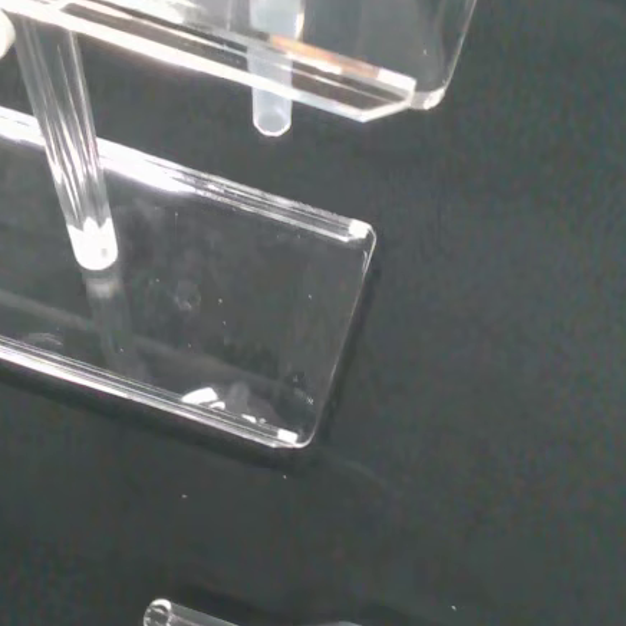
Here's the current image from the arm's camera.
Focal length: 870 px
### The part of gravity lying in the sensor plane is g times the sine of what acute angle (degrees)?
26

